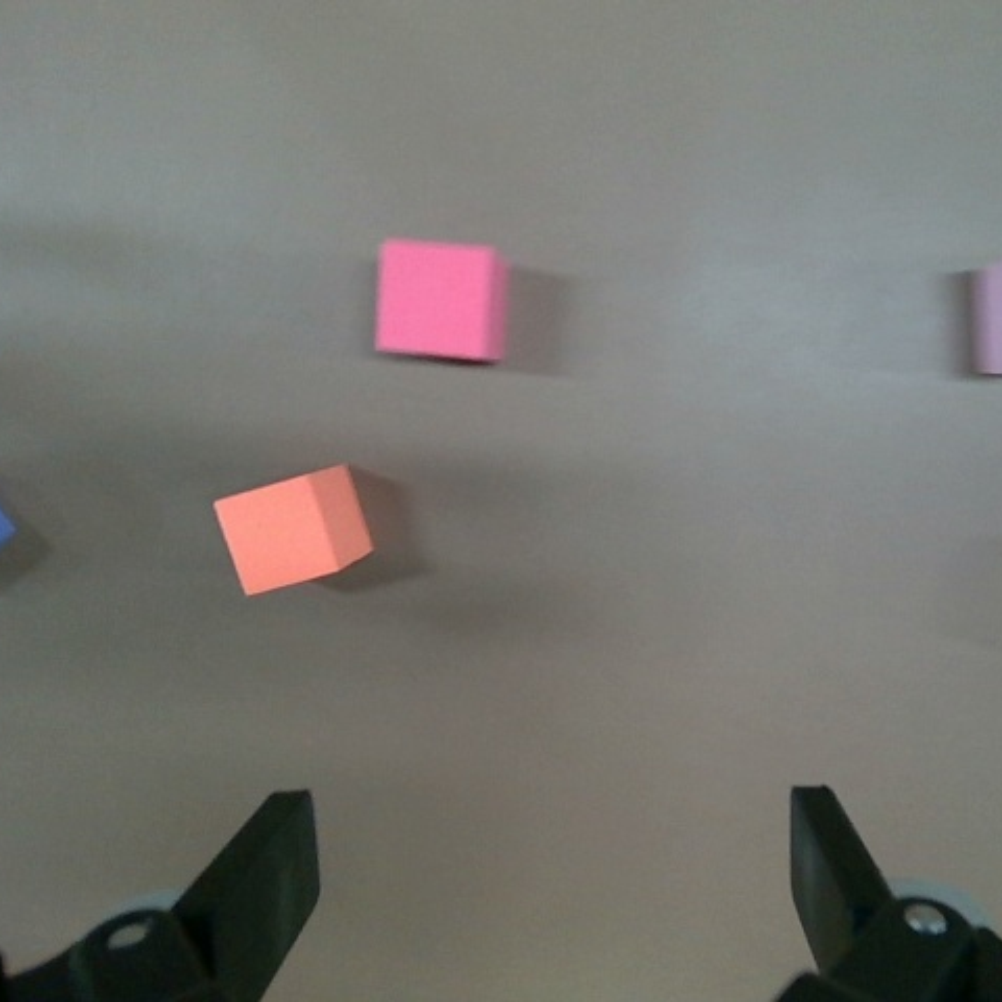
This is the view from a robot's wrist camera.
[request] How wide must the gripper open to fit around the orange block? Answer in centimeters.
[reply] 7.9
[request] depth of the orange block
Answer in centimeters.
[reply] 45.9
